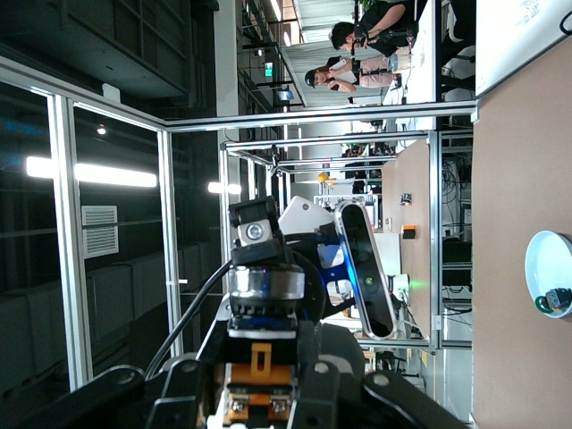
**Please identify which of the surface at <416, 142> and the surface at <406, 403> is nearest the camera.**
The surface at <406, 403>

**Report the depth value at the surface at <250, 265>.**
Approx. 171 mm

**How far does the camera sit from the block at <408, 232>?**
Approx. 2306 mm

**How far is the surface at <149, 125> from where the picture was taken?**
Approx. 1259 mm

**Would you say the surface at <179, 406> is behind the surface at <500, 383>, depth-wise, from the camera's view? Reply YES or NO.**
NO

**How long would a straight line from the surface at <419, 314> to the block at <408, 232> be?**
Approx. 525 mm

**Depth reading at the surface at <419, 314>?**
Approx. 2150 mm

